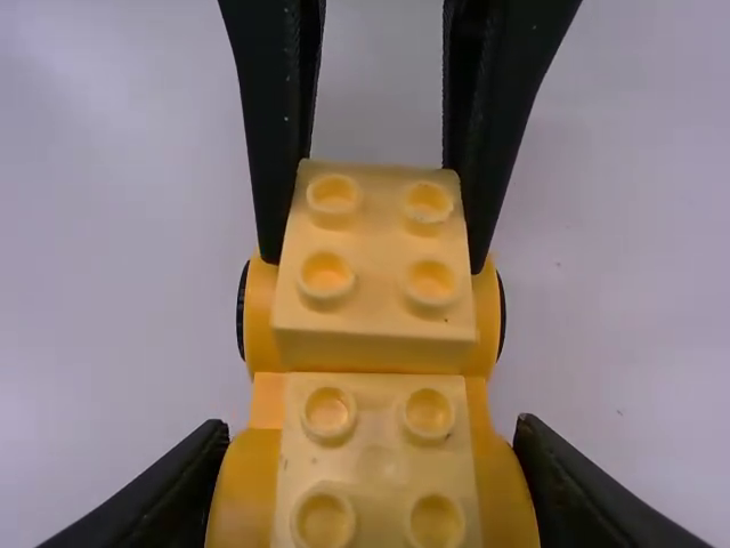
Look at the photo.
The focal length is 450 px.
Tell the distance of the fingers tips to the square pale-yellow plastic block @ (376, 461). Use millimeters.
25 mm.
